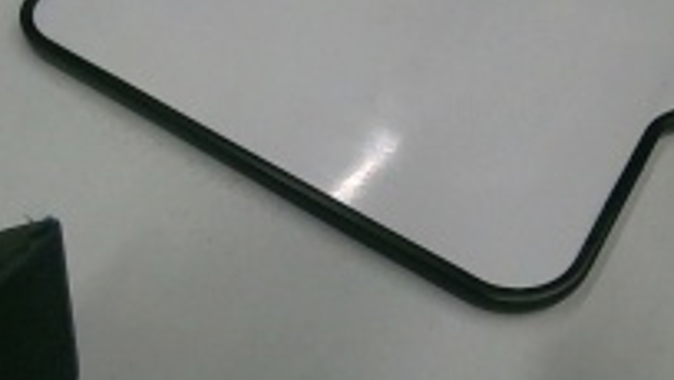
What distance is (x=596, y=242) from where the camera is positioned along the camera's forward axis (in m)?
0.16

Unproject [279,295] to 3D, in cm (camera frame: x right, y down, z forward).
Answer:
(-1.2, 2.2, 15.2)

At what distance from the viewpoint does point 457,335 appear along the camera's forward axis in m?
0.15

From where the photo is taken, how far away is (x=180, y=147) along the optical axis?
0.577ft

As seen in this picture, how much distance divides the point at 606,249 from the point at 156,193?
4.09 inches

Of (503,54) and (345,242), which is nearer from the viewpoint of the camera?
(345,242)

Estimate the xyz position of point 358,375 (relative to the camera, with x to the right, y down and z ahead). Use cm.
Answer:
(0.4, 3.7, 14.2)

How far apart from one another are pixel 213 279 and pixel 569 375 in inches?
3.02

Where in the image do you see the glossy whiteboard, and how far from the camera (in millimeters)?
(401, 51), 195 millimeters

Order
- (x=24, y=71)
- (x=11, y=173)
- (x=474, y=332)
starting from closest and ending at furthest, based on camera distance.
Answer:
(x=474, y=332)
(x=11, y=173)
(x=24, y=71)

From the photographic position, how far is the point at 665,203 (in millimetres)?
169

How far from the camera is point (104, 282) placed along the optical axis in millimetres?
154

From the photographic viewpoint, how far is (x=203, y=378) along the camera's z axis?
141 millimetres

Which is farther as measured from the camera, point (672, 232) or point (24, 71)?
point (24, 71)

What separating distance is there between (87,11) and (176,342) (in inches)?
4.12

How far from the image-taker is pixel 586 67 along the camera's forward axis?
19.4 centimetres

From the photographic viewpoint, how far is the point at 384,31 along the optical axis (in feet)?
0.66

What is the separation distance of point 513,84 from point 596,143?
2.7cm
